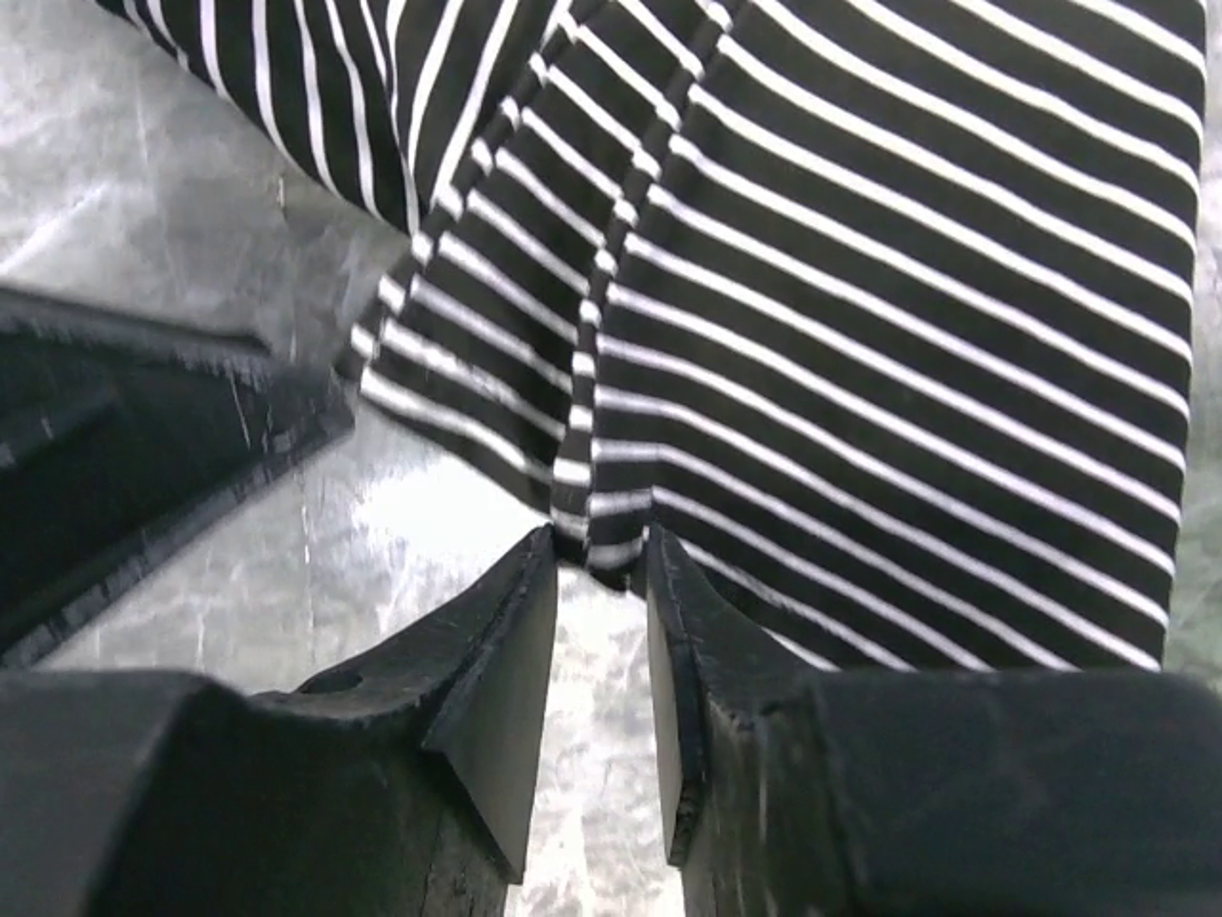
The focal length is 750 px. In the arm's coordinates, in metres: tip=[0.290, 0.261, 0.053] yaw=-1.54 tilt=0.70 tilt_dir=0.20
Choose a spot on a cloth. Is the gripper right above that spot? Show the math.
Cloth: pixel (808, 285)
Going straight down, the gripper lands at: (616, 520)
Error right in the picture ≈ 0.041 m
Error up in the picture ≈ 0.052 m
Picture right, in the arm's axes = (cos(yaw), sin(yaw)) = (cos(-1.54), sin(-1.54)) = (0.031, -1.000)
Picture up, in the arm's axes = (-sin(yaw), cos(yaw)) = (1.000, 0.031)
Move = error right * picture right + error up * picture up = 0.041 * (0.031, -1.000) + 0.052 * (1.000, 0.031) = (0.053, -0.039) m
Target = tip + move = (0.290, 0.261) + (0.053, -0.039) = (0.343, 0.222) m
Distance to move = sqrt(0.053^2 + (-0.039)^2) = 0.066 m
Lined up (within 0.02 m)? 0.066 >= 0.02, so no
